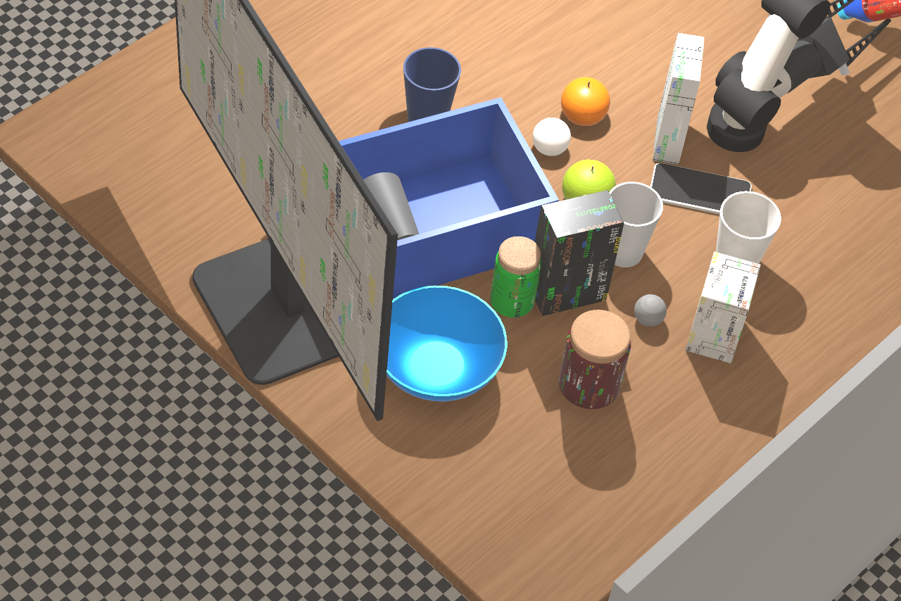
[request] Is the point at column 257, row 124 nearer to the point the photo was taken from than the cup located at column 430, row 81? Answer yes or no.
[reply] Yes.
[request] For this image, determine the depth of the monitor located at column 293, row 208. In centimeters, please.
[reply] 245
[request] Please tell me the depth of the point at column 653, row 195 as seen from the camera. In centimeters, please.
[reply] 276
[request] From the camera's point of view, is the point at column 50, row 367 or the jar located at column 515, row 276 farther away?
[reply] point at column 50, row 367
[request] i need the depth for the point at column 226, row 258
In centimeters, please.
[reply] 276
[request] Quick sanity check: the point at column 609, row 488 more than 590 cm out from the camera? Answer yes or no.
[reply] No.
